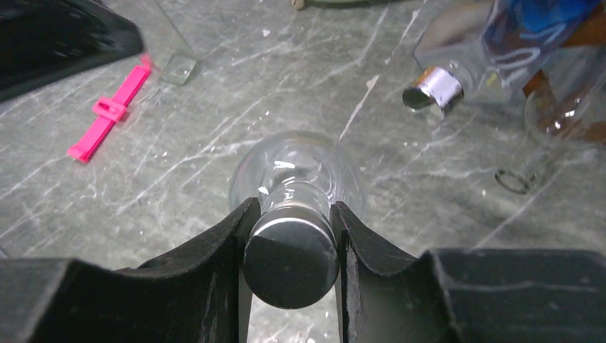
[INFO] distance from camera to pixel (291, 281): 11.0 centimeters
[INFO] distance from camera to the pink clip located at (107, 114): 42.9 centimeters
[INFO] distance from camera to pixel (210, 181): 37.6 centimeters
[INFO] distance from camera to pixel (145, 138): 41.8 centimeters
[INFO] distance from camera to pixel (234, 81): 42.6 centimeters
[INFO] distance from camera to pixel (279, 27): 44.6 centimeters
